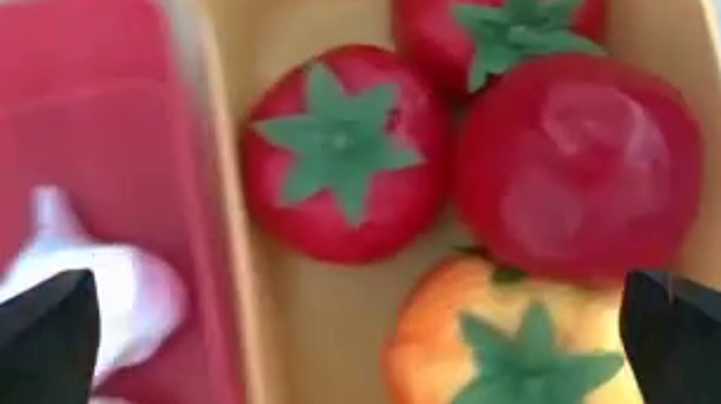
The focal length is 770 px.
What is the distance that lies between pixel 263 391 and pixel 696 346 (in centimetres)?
14.2

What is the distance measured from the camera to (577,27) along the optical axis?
22.6cm

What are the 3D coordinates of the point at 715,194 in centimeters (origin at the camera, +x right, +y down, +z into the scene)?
(9.5, -0.2, 21.7)

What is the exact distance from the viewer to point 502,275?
21.5 cm

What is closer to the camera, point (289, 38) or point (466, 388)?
point (466, 388)

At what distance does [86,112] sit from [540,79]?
0.165 meters

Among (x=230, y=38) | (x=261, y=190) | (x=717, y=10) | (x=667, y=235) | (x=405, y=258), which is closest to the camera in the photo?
(x=667, y=235)

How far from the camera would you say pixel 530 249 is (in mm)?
200

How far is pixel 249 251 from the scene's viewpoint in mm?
222

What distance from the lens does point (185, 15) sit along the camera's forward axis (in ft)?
0.931

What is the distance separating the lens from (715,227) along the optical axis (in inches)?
8.63

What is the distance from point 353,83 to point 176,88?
5.1cm

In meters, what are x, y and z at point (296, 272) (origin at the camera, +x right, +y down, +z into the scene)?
(-0.023, 0.024, 0.265)

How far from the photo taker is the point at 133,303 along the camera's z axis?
22.3cm

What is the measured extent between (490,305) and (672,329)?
11.5 centimetres

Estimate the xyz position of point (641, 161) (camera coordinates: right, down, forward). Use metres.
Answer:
(0.067, -0.010, 0.189)

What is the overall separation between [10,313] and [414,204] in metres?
0.144

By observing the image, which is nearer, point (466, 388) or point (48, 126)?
point (466, 388)

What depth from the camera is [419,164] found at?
8.44 inches

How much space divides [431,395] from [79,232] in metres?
0.129

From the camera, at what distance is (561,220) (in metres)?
0.195

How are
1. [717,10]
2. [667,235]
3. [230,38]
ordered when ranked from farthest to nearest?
[717,10], [230,38], [667,235]

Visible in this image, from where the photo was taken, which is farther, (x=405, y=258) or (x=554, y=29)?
(x=405, y=258)
